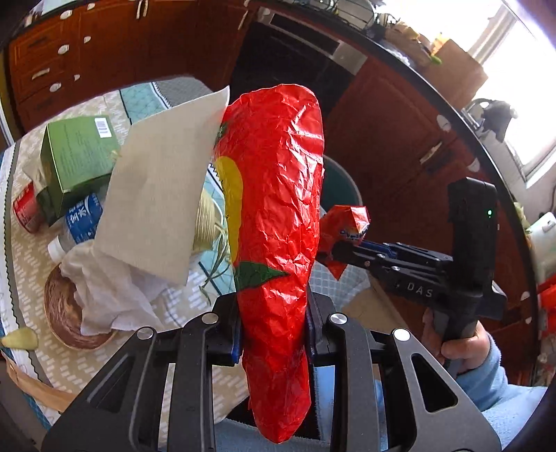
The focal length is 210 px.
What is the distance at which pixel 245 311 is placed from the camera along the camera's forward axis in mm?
79

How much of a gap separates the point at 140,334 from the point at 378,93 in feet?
2.449

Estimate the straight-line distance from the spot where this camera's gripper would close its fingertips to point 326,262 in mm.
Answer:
88

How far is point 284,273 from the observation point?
7.5 cm

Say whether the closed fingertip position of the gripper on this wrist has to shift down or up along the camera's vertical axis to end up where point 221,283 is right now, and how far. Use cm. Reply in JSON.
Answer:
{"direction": "down", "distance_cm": 3.3}

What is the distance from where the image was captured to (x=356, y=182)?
2.430ft

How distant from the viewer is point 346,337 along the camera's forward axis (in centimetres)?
6.4

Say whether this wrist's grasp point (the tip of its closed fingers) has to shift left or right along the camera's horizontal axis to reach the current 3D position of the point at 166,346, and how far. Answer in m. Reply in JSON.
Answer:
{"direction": "left", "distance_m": 0.039}

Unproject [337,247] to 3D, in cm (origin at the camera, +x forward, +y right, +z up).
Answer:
(18.6, 5.9, -1.9)

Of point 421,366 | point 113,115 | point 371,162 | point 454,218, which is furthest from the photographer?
point 371,162

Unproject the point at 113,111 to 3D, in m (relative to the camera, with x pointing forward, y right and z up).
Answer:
(0.294, -0.316, 0.229)

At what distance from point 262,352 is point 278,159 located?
0.074 metres

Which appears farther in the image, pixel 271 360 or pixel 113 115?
pixel 113 115

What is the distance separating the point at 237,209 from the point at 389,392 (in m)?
0.090

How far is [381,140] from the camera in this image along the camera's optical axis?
0.592 meters

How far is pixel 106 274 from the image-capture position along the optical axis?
14.7 centimetres

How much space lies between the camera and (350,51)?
48.7cm

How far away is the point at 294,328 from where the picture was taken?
0.077m

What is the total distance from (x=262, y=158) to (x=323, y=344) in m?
0.072

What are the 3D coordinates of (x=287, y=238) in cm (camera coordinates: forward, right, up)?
(7.6, 0.6, -0.4)

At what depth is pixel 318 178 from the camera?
3.32 inches

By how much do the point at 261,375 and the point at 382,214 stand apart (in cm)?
76.9

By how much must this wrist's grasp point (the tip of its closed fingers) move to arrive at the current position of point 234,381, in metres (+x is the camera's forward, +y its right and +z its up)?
(0.055, -0.040, -0.134)

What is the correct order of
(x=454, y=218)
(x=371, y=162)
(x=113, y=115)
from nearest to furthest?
(x=454, y=218)
(x=113, y=115)
(x=371, y=162)

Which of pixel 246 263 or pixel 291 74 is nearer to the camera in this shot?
pixel 246 263

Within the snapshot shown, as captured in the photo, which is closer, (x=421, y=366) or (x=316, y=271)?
(x=421, y=366)

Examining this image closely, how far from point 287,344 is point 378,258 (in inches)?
4.74
